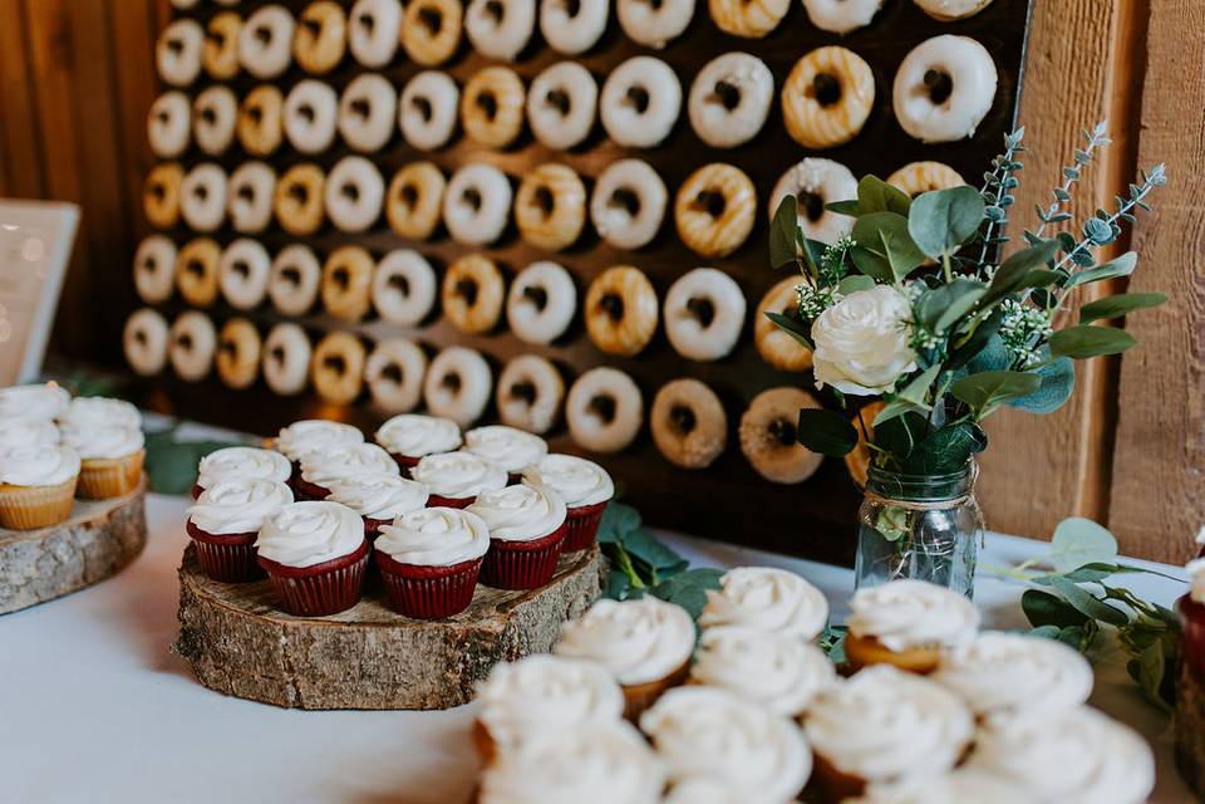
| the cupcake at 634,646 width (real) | 6.7cm |
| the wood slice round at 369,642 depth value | 95.4cm |
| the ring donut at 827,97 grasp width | 8.1cm |
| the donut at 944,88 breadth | 8.3cm |
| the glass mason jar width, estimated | 8.4cm |
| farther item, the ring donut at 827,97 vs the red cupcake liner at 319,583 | the ring donut |
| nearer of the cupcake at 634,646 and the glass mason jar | the cupcake |
